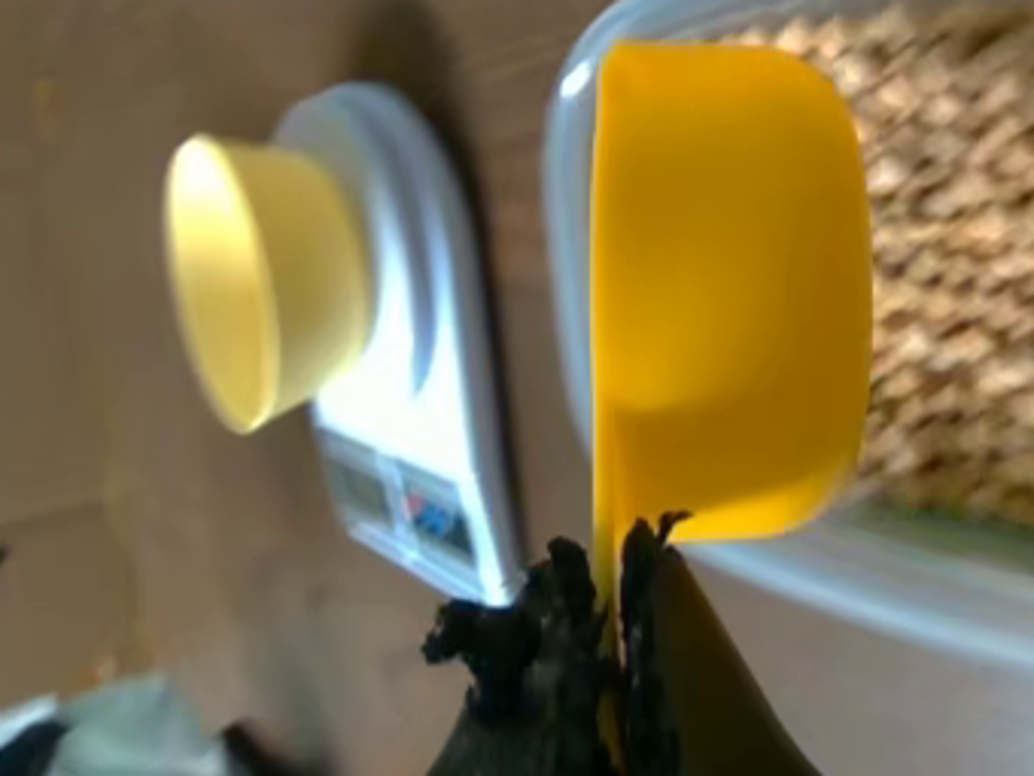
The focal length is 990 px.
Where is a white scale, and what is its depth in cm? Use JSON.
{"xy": [402, 412], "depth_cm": 42.3}
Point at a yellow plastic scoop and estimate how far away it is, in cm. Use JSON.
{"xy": [728, 196], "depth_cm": 10.8}
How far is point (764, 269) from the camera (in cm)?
10.7
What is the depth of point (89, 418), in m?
1.10
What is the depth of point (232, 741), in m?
0.83
